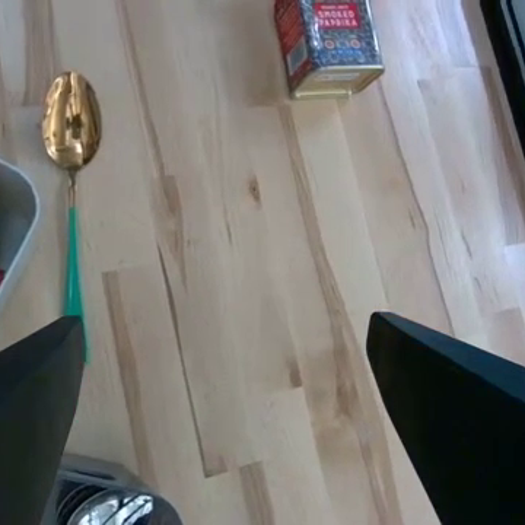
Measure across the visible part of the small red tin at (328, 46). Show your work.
Actual size ≈ 7.4 cm
Edges: (280, 49), (376, 45)
Size in pixels = √((376 - 280)² + (49 - 45)²) = 96 px
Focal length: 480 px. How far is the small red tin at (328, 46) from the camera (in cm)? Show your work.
Depth = focal length · actual size / size in pixels = 480 · 7.4 / 96 = 37.0 cm
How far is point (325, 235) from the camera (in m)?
0.383
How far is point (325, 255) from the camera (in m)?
0.380
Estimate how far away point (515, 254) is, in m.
0.424
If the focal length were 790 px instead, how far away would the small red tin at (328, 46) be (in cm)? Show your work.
Depth = focal length · actual size / size in pixels = 790 · 7.4 / 96 = 60.9 cm
